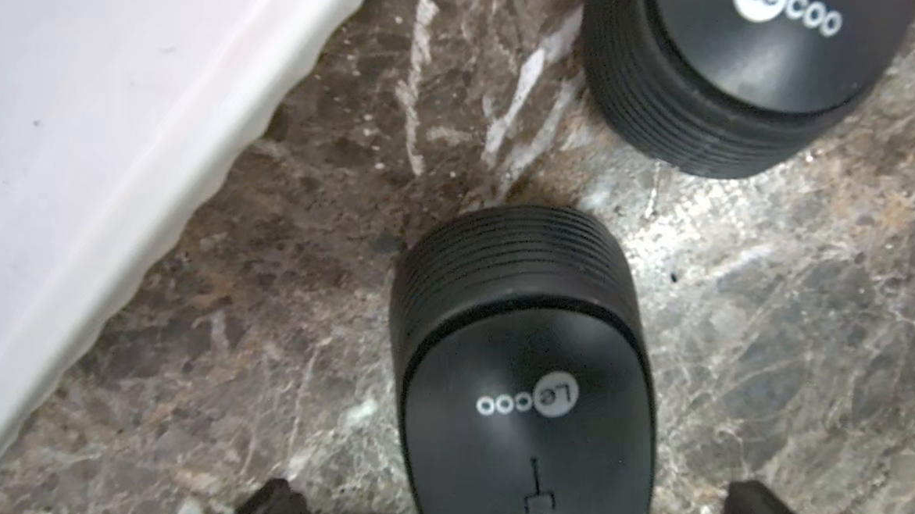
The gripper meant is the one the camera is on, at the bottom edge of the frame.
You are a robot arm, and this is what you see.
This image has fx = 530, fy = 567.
If the hand keeps moving straight where it points, how far until the fingertips are level with the black mouse seen at (523, 369)?
Options: 1.7 cm | 3.2 cm
=> 1.7 cm
Sideways and up-down adjustment to point the claw at the black mouse seen at (523, 369)?
=> right 0.2 cm; up 1.5 cm
